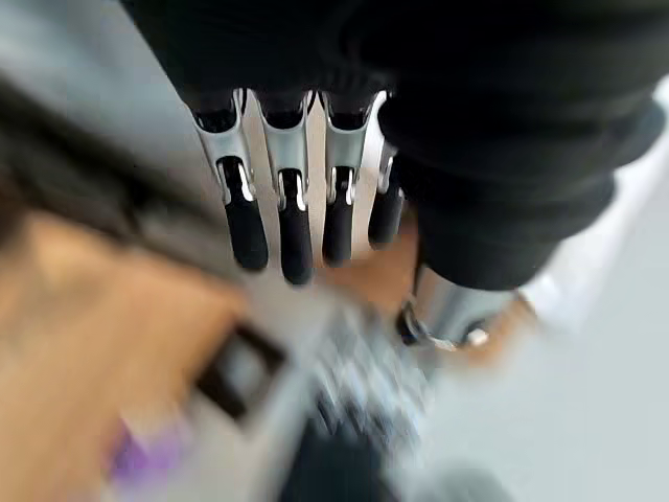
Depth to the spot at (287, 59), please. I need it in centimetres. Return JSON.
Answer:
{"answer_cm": 7.6}
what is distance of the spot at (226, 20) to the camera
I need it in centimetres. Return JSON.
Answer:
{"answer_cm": 7.6}
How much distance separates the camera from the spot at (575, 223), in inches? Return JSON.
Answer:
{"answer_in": 4.2}
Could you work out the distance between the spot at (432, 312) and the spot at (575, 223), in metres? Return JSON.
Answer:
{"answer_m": 0.077}
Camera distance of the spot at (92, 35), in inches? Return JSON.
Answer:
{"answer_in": 10.0}
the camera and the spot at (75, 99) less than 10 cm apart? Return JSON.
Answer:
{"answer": false}
